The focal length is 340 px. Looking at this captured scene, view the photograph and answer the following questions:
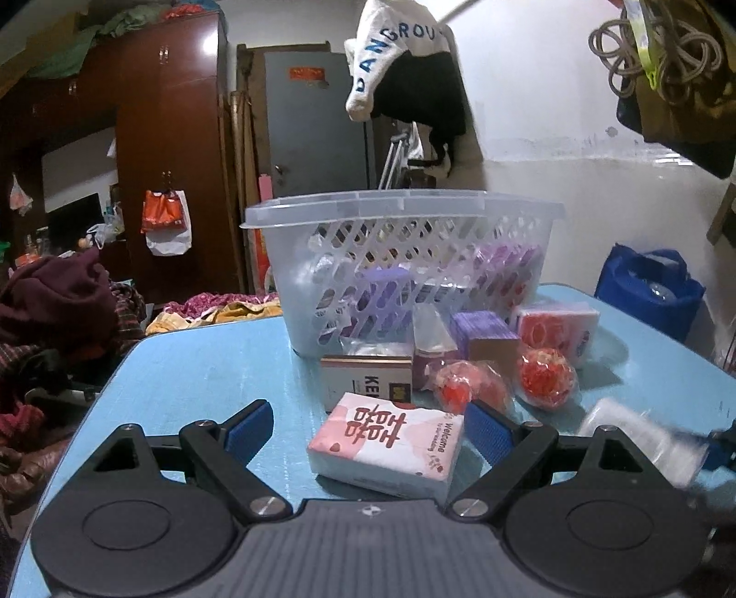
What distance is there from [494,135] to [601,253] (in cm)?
60.2

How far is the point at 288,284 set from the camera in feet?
0.85

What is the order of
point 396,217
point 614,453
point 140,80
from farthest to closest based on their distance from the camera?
point 140,80
point 396,217
point 614,453

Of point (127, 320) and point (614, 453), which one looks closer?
point (614, 453)

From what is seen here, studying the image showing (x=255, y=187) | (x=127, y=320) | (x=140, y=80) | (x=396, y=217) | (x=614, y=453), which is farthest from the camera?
(x=255, y=187)

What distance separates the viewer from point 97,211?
6.266 feet

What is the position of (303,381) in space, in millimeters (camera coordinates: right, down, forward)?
(-50, 42, 258)

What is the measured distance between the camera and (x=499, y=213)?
0.804 ft

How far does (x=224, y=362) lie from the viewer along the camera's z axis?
0.29 metres

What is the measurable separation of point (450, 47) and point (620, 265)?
3.854 ft

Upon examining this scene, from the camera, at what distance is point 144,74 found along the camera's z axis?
144.3 centimetres

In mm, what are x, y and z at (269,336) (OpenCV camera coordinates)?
(-99, 10, 333)

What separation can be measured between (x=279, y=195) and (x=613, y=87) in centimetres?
237.1

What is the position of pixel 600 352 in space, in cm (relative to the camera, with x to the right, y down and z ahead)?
(21.7, 2.4, 26.6)

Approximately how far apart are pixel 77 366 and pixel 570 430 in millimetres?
944

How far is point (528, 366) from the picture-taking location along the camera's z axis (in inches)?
7.89

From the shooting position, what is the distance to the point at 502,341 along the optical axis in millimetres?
221

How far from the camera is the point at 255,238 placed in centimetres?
231.0

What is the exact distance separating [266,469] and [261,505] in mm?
129

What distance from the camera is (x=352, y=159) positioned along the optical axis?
245.4cm

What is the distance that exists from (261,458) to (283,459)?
1.4cm

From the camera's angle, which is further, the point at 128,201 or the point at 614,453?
the point at 128,201
